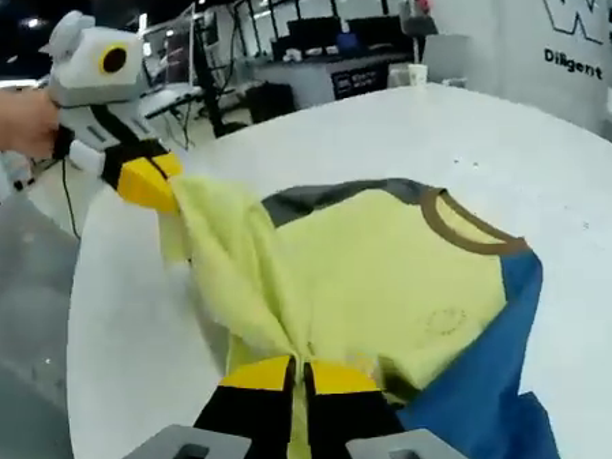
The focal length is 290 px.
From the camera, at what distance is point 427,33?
1890 mm

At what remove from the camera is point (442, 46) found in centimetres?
176.1

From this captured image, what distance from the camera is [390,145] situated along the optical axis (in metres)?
0.485

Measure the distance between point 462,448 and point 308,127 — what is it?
24.66 inches

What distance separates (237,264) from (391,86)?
2365 millimetres

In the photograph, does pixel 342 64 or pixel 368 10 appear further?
pixel 368 10

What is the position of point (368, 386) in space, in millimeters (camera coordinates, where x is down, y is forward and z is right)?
(53, 87, 22)

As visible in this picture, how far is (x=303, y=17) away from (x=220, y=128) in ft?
15.616

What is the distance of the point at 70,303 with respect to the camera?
0.918 ft

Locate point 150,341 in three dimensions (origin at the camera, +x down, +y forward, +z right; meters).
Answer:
(0.105, 0.228, -0.144)

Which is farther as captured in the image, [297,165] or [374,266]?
[297,165]

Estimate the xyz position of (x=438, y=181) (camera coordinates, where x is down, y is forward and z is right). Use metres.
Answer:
(-0.066, 0.368, 0.184)

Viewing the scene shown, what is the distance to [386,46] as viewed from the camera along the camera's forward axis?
235.2 centimetres

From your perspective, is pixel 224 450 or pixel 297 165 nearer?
pixel 224 450

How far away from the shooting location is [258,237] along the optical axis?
0.517ft

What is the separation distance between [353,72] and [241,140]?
187.5 cm

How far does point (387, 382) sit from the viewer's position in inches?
6.49

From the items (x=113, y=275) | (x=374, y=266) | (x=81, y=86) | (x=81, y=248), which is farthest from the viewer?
(x=81, y=248)

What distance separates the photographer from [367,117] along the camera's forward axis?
633 mm

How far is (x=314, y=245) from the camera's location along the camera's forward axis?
0.296m

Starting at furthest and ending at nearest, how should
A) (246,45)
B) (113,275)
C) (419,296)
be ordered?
(246,45) → (113,275) → (419,296)

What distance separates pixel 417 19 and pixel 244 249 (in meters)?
2.677

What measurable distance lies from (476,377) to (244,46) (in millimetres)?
7233
